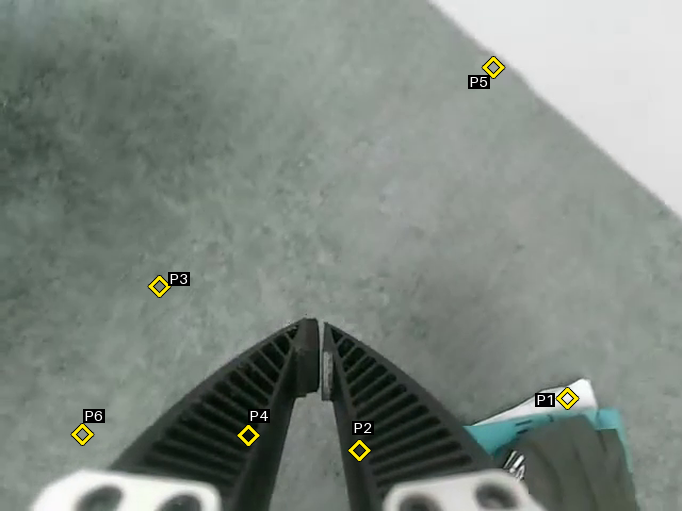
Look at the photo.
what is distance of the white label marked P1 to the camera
About 391 mm.
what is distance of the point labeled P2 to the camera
Estimated at 88 mm.
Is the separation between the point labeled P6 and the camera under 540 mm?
Yep
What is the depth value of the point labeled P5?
450 mm, roughly.
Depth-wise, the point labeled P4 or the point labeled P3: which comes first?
The point labeled P4 is closer.
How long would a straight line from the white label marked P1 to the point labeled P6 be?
My estimate is 351 mm.
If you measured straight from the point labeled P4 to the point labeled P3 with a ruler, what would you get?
Estimated: 248 mm.
